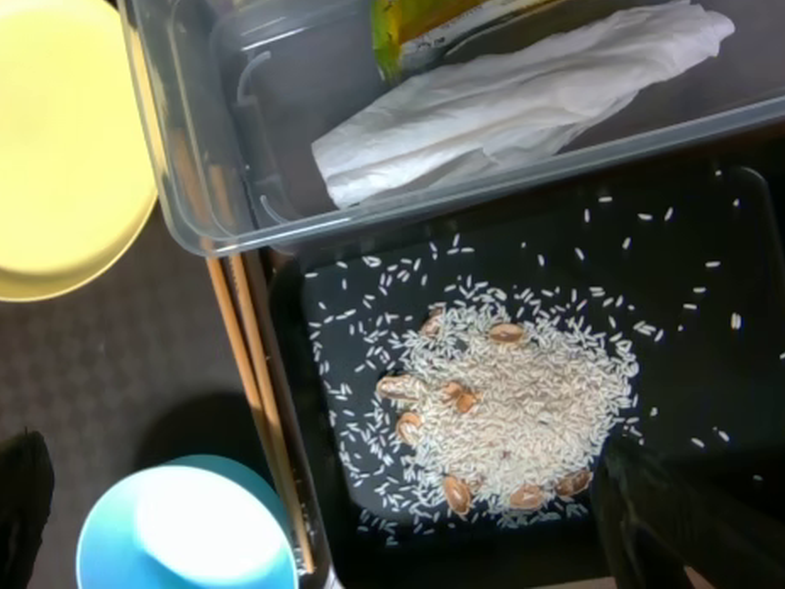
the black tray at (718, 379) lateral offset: right: 21cm
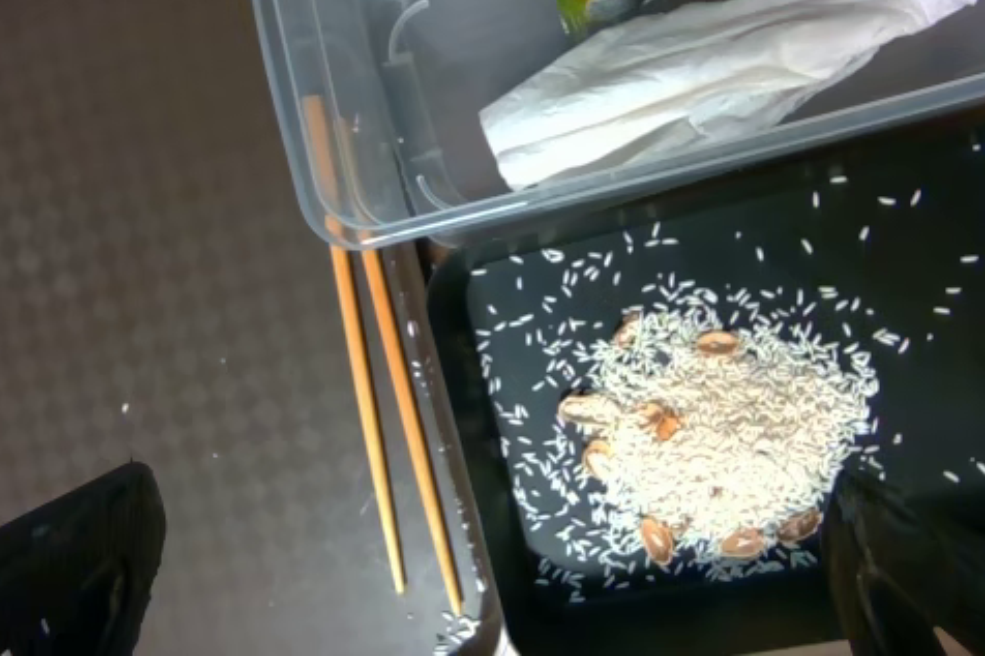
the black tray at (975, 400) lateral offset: right: 21cm
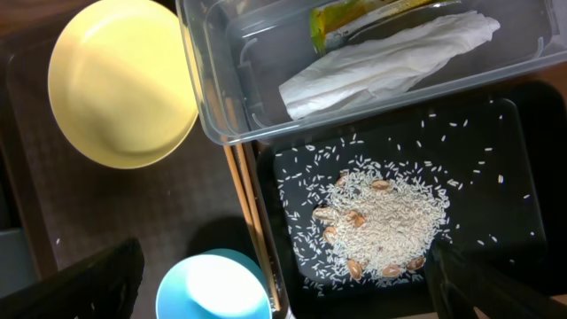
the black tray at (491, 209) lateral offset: right: 21cm
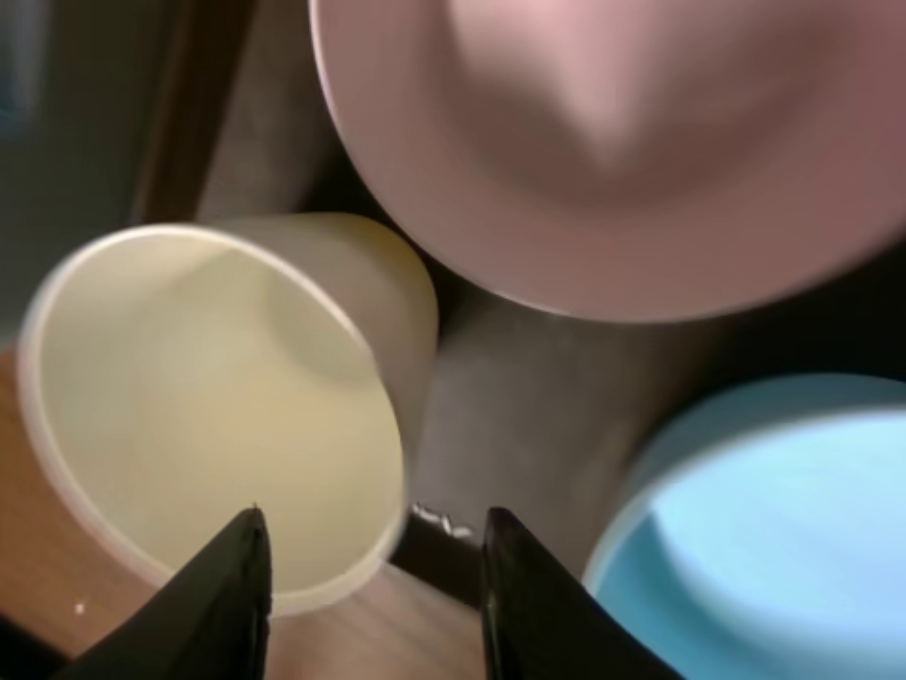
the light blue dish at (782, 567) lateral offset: right: 12cm
